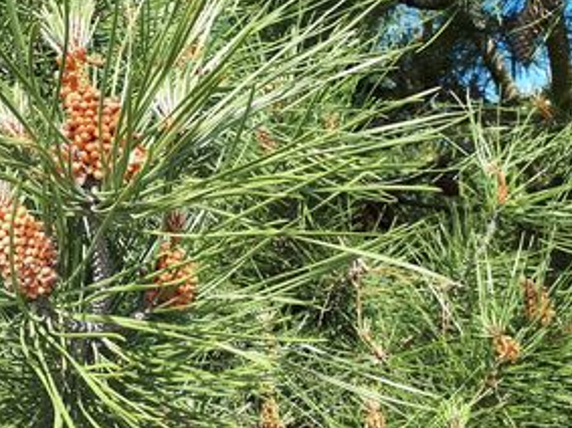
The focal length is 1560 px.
The cluster of pollen cones @ column 89, row 124 measures 1.0 inches across.
The maximum extent of the cluster of pollen cones @ column 89, row 124 is roughly 2.3 inches.
The distance between the lens and the cluster of pollen cones @ column 89, row 124 is 26.8 inches.
